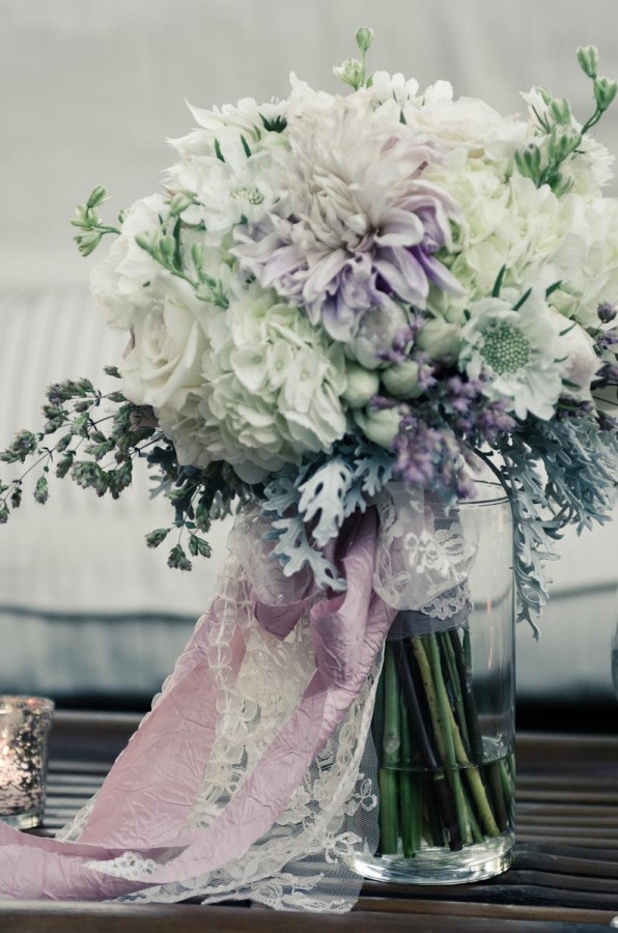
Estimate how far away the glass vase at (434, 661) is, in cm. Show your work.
Edge pixels: (482, 482), (429, 886)
Real size ≈ 24.6 cm
Size in the image = √((482 − 429)² + (886 − 482)²) = 407 px
Focal length ≈ 2870 px
Distance = focal length × real size / size in the image = 2870 × 24.6 / 407 = 173.5 cm
